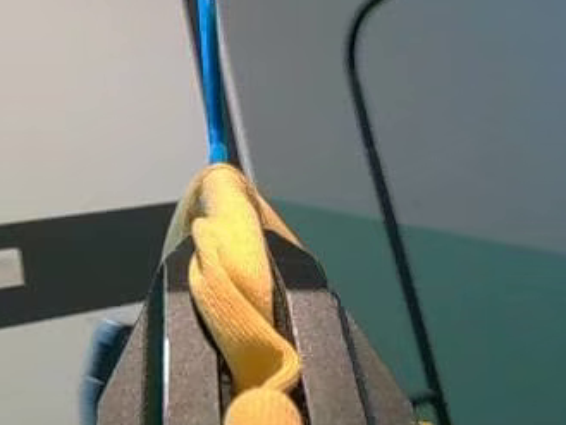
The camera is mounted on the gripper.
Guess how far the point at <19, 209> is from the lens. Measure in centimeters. 131.6 cm
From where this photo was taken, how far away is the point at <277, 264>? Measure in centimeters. 9.0 cm
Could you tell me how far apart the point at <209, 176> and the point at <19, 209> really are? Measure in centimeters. 131.8 cm
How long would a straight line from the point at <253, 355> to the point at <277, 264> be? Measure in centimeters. 1.7 cm
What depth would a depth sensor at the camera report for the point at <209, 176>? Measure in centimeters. 10.2 cm
